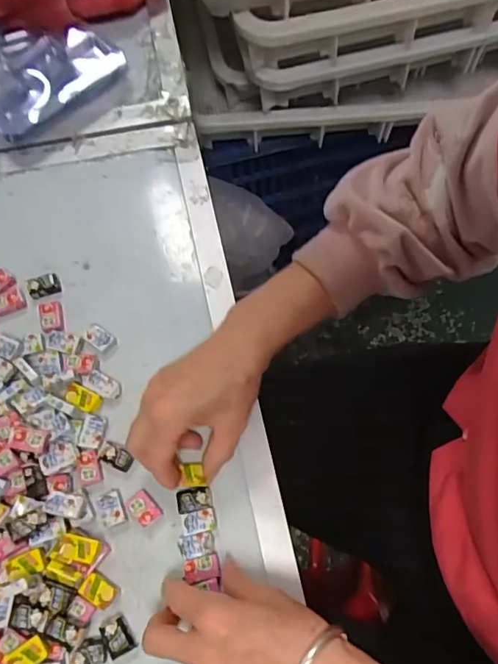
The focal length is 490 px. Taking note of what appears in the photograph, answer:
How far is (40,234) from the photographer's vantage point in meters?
0.488

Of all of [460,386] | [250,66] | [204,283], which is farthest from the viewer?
[250,66]

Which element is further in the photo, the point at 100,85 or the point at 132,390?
the point at 100,85

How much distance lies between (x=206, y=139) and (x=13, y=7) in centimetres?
28.5

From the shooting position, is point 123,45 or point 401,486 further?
point 123,45

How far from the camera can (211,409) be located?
0.340 m

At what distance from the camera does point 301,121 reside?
75.6 cm

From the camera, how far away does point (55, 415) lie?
406 millimetres

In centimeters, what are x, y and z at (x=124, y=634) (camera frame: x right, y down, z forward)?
(-8.9, 21.9, 33.6)

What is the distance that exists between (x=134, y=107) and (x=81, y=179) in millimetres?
93

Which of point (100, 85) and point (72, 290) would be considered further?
point (100, 85)

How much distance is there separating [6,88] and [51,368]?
0.285 metres

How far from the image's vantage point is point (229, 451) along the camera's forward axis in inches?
14.08

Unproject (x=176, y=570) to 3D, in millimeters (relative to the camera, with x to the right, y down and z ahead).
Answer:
(-54, 184, 360)

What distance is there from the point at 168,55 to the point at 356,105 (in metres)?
0.295

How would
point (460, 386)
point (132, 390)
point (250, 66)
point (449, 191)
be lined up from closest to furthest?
point (449, 191), point (460, 386), point (132, 390), point (250, 66)

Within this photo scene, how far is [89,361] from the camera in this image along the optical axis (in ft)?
1.420

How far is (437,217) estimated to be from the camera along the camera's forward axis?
13.37 inches

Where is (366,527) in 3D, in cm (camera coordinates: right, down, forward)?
(11.6, 19.3, 44.6)

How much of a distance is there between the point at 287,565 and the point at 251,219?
58.3 cm

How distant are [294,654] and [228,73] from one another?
2.375 ft

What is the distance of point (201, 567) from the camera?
1.153ft

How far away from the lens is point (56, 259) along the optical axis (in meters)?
0.482
